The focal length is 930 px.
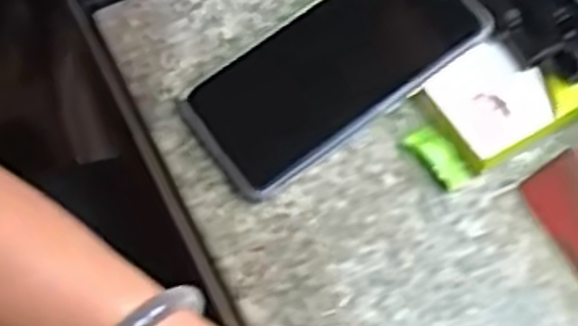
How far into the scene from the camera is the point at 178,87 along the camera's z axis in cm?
50.8

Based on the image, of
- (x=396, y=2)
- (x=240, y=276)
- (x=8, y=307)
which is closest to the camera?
(x=8, y=307)

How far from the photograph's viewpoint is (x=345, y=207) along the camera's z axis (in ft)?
1.585

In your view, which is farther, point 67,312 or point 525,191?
point 525,191

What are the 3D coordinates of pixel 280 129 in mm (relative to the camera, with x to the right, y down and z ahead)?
(-4, -17, 485)

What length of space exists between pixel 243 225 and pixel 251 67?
0.087m

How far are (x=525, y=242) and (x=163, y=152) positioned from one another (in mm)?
191

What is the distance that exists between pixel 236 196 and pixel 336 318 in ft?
0.263

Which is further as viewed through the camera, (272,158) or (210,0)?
(210,0)

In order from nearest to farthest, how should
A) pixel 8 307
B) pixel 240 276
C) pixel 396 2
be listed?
pixel 8 307 < pixel 240 276 < pixel 396 2

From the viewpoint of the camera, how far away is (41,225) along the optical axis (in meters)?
0.414

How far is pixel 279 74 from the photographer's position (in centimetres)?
49.8

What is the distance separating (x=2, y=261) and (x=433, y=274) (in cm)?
20.6

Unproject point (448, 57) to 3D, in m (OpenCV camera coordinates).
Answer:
(0.084, -0.056, 0.491)

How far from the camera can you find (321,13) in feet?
1.670

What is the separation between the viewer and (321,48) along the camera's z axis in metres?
0.502

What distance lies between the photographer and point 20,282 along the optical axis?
40.2 centimetres

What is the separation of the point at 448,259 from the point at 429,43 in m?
0.114

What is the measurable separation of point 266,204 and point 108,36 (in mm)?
137

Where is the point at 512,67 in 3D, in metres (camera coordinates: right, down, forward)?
(0.119, -0.051, 0.499)

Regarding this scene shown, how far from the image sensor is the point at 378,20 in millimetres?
504

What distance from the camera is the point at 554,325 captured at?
461mm

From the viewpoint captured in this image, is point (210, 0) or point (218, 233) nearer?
point (218, 233)
